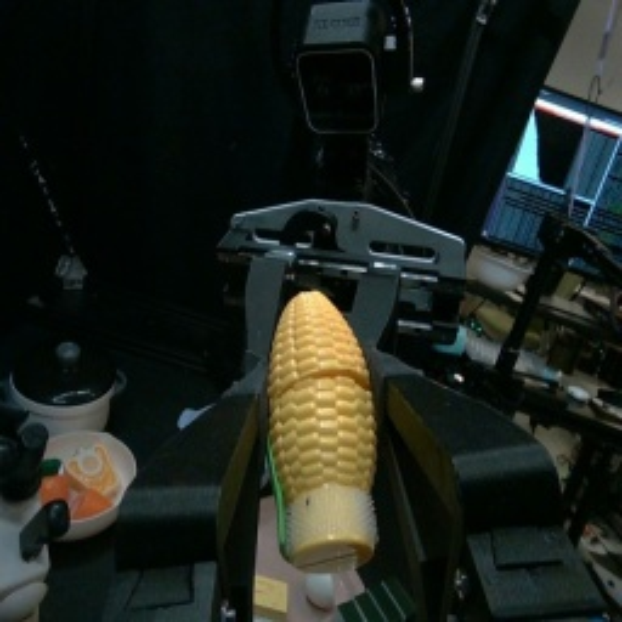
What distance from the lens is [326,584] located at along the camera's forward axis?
1.307 ft

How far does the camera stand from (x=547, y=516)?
0.237 ft

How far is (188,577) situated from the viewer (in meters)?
0.069

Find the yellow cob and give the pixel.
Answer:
(324, 419)
